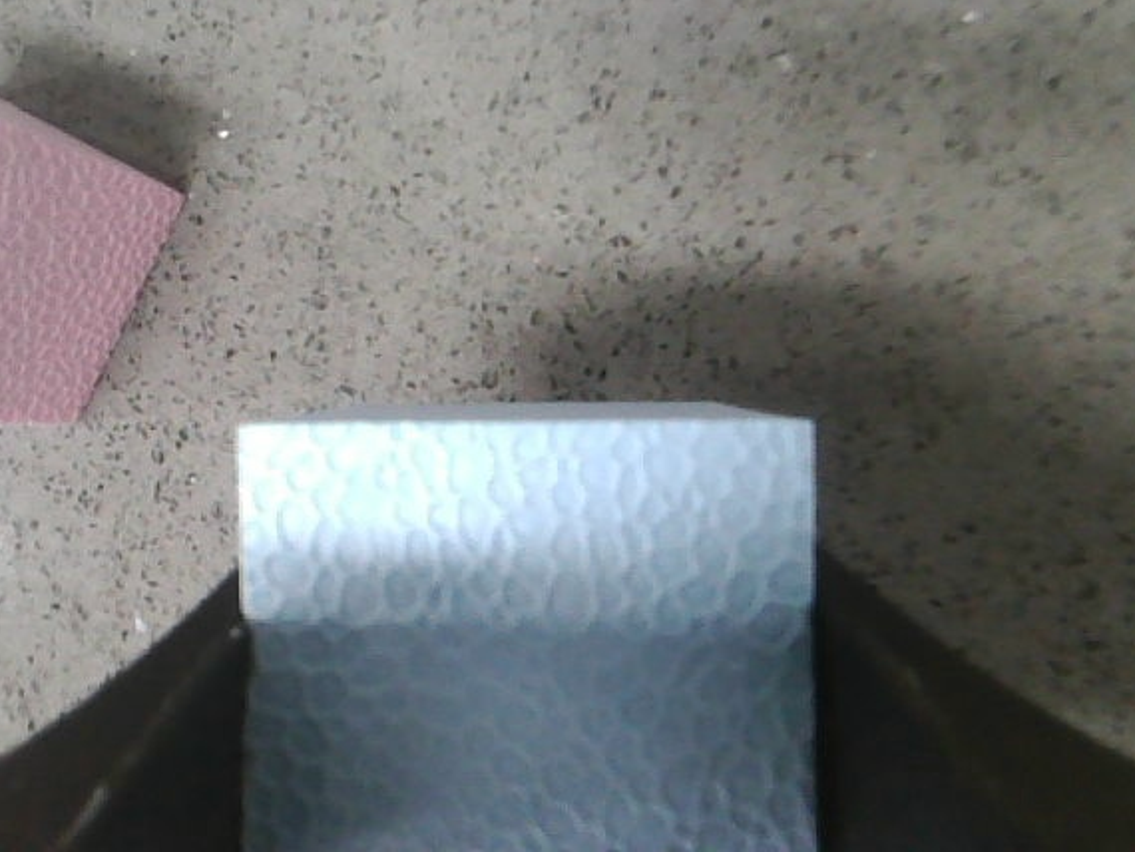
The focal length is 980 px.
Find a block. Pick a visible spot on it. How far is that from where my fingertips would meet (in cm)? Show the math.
Where the fingertips would meet: pixel (544, 620), depth ≈ 11.7 cm
Block: pixel (526, 574), depth ≈ 9.9 cm
Ahead = object depth − fingertip depth = 9.9 − 11.7 = -1.8 cm
Right of the fingertips ≈ -0.2 cm
Down from the fingertips ≈ -0.9 cm
Distance = √(ahead² + right² + down²) = √((-1.8)² + (-0.2)² + (-0.9)²) = 2.0 cm
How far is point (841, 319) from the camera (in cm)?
19.3
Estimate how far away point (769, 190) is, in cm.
19.8
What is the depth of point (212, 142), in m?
0.23
